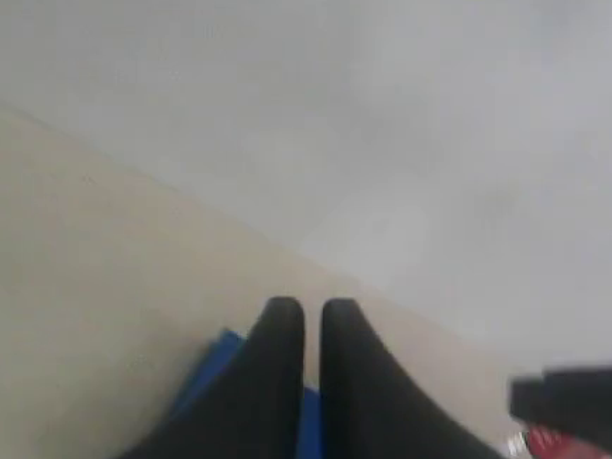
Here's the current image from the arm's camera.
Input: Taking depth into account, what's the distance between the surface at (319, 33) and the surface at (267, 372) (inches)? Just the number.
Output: 20.3
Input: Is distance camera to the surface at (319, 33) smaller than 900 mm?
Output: yep
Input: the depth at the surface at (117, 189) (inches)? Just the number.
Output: 22.8
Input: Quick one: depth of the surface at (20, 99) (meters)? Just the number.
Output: 0.576
